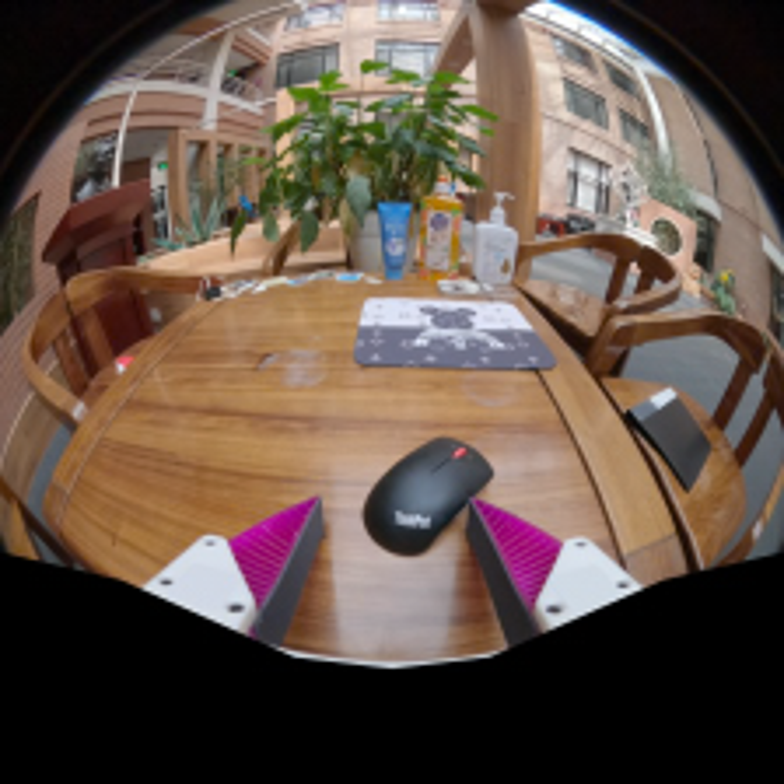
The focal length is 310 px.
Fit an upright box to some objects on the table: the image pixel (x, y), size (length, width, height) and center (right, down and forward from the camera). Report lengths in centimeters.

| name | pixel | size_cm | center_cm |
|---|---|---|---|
| black computer mouse | [414, 502] | [9.0, 5.1, 2.8] | [2.3, 7.0, 19.6] |

